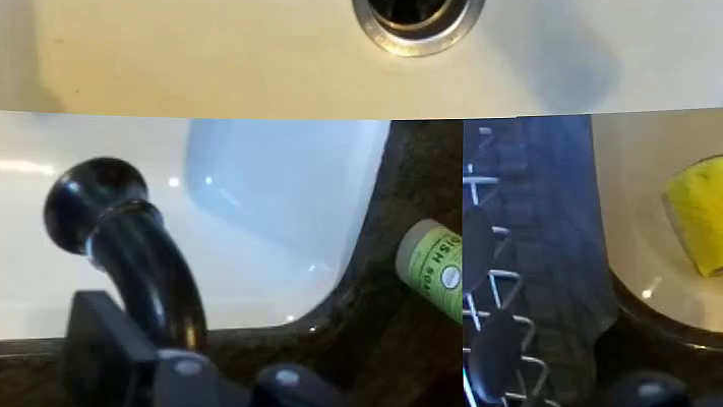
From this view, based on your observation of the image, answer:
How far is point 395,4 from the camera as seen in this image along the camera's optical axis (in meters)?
0.64

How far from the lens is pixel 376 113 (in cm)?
65.6

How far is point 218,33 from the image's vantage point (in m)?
0.61

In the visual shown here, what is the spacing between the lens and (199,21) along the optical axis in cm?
60.2

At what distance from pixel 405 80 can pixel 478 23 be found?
7.7cm

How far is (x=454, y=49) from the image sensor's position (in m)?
0.65

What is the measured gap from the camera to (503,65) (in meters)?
0.66

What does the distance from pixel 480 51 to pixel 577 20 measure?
3.35 inches

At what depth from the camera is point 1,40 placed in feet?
1.83

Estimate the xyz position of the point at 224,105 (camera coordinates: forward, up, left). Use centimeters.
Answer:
(62.9, 8.2, 11.6)

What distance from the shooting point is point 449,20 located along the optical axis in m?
0.65

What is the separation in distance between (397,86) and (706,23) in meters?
0.27

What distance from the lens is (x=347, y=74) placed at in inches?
25.23

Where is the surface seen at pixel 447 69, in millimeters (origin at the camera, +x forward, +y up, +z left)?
(655, 114, -74)

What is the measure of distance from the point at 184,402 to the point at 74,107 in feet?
1.79

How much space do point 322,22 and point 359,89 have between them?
0.06 meters

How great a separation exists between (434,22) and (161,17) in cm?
22.5

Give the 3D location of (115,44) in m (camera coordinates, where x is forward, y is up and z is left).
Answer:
(0.593, 0.125, 0.195)
